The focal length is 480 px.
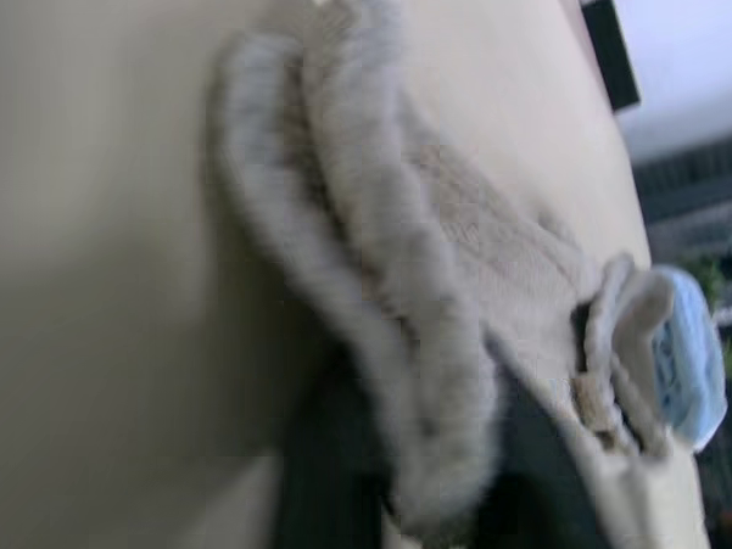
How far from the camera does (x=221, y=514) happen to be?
0.072m

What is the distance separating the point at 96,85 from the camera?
2.81 inches

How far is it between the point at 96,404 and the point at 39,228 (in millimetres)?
25

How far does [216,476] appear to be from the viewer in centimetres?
7.3

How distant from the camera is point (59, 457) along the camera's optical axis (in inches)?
2.42

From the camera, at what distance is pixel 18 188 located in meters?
0.063

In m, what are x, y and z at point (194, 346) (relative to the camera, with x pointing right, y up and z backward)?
(-0.027, -0.011, -0.074)

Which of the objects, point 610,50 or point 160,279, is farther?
point 610,50

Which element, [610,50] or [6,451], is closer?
[6,451]

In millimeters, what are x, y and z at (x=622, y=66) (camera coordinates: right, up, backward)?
(377, 307, -711)

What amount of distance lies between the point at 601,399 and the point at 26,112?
207 mm

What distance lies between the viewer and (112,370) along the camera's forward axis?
0.067 meters

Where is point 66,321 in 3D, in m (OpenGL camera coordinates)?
(-0.041, -0.006, -0.064)

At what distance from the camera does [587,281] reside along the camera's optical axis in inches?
8.33

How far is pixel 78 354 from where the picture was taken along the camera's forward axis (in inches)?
2.56

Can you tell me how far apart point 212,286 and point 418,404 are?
3.8 centimetres

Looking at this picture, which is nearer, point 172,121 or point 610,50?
point 172,121

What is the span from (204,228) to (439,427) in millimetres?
47

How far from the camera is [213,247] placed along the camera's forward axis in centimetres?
7.8

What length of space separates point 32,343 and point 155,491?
2.7 cm
